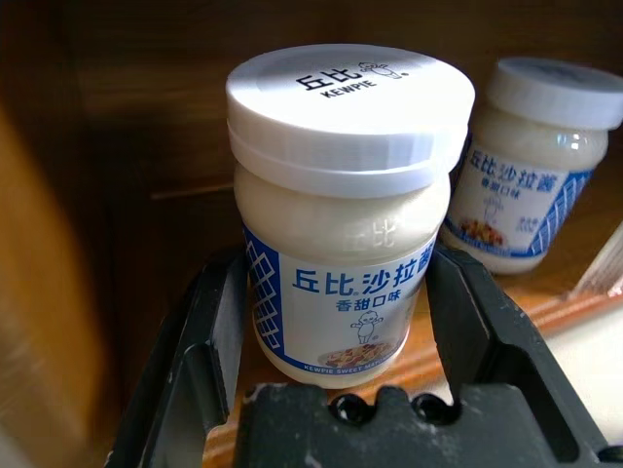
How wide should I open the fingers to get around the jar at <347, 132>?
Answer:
About 4.5 centimetres
